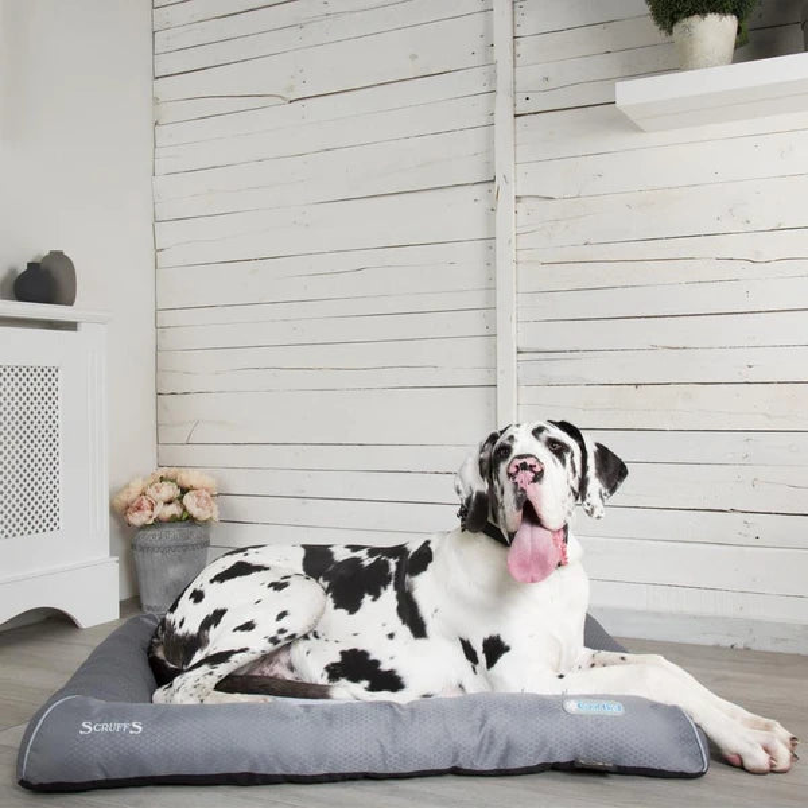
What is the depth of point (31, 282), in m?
3.475
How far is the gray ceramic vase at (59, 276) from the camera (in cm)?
355.9
